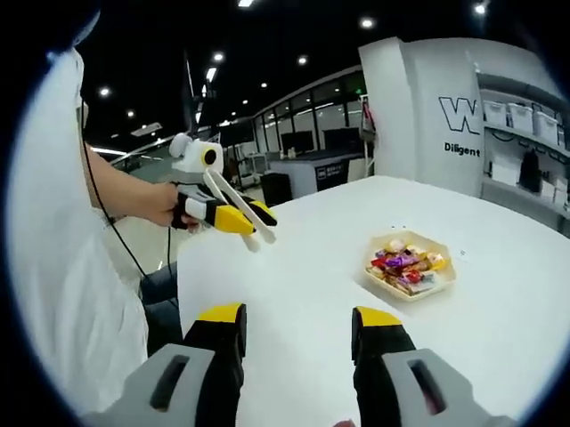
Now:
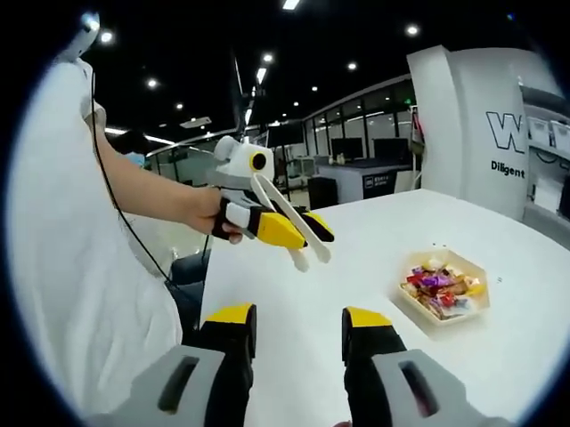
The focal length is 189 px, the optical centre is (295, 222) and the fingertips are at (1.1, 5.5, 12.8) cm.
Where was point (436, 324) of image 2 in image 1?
[406, 300]
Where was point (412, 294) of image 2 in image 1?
[379, 275]
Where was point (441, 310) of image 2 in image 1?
[409, 287]
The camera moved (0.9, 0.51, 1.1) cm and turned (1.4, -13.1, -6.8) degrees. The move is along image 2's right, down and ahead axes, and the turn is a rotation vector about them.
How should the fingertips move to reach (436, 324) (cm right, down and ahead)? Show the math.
Match in image 1: (406, 300)
Lens distortion: too large to triangulate
Depth ≈ 19.2 cm
Right of the camera ≈ 21.3 cm
Down from the camera ≈ 15.4 cm
From the fingertips = (right, down, depth) - fingertips = (21.3, 15.4, 19.2) - (1.1, 5.5, 12.8) = (20.2, 9.9, 6.4) cm
Between the fingers? no
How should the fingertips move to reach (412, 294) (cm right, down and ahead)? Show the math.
Match in image 1: (379, 275)
Lens distortion: too large to triangulate
Depth ≈ 26.9 cm
Right of the camera ≈ 20.7 cm
Down from the camera ≈ 12.7 cm
From the fingertips = (right, down, depth) - fingertips = (20.7, 12.7, 26.9) - (1.1, 5.5, 12.8) = (19.6, 7.2, 14.1) cm
Between the fingers? no
